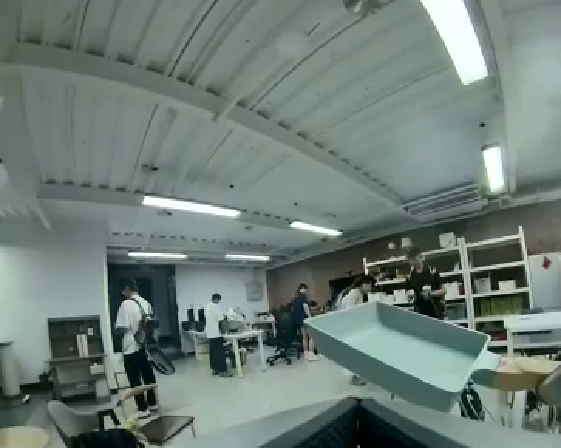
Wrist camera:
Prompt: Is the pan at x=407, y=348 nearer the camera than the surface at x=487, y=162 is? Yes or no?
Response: yes

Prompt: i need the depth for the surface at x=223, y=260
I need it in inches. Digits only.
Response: 224.7

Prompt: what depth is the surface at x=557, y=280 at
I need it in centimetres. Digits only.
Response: 180.1

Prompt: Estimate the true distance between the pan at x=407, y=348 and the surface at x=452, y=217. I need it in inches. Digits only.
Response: 187.3

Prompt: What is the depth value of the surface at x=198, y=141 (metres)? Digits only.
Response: 2.543

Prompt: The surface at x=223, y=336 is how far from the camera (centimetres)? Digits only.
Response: 392.5

